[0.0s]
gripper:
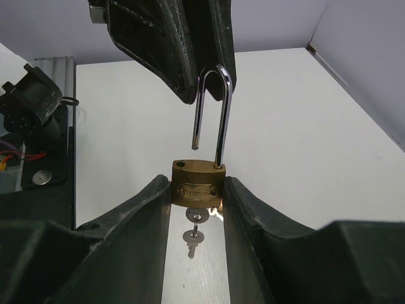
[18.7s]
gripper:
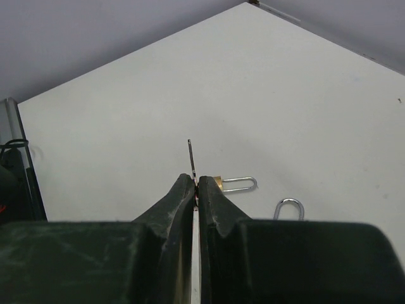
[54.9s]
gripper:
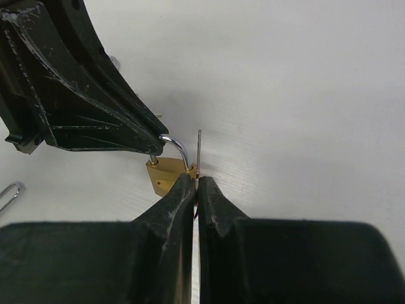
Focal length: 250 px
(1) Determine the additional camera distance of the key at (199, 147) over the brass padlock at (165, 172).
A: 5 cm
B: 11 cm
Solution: A
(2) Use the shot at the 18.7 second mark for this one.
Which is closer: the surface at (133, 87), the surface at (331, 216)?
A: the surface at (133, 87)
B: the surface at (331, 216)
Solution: B
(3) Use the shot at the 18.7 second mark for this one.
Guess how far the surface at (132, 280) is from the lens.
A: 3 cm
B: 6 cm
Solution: A
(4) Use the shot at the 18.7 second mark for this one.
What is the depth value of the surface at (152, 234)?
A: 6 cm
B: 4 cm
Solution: B
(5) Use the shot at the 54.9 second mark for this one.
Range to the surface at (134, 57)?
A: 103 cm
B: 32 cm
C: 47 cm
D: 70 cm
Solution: B
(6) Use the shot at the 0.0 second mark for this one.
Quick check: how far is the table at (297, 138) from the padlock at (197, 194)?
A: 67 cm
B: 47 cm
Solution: B
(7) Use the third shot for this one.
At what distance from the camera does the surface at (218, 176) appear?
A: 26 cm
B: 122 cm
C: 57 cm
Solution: A
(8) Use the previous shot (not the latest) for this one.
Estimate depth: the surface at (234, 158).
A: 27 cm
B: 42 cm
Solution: B
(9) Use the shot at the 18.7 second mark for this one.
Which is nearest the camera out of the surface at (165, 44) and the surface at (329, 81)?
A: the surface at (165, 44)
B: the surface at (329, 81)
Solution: B
